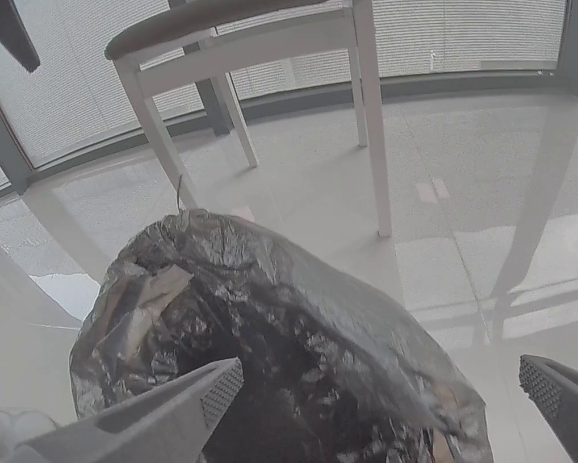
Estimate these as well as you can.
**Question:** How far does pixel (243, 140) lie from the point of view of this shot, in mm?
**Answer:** 837 millimeters.

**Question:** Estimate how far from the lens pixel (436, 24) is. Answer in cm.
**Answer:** 85.2 centimeters.

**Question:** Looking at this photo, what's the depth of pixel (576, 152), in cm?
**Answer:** 54.0 centimeters.

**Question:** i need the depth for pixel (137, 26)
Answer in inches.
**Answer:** 13.0 inches.

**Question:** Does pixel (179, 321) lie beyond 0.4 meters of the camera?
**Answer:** No.

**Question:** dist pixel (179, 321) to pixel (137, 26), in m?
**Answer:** 0.360 meters.

